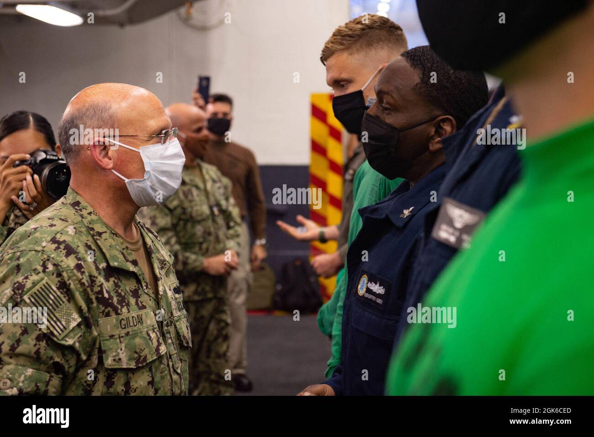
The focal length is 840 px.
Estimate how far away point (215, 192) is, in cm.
262.0
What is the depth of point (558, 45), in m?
1.071
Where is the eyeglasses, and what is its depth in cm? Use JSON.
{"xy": [161, 135], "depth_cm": 166.5}
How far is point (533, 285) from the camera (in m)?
1.050
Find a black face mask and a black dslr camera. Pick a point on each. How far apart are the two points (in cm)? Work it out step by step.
Black face mask: at (385, 147), depth ≈ 160.2 cm
Black dslr camera: at (49, 171), depth ≈ 174.9 cm
Offset in the image plane ≈ 68.7 cm
Depth offset = 174.9 − 160.2 = 14.7 cm
Straight-line distance = √(offset in the image plane² + depth offset²) = √(68.7² + 14.7²) = 70.3 cm
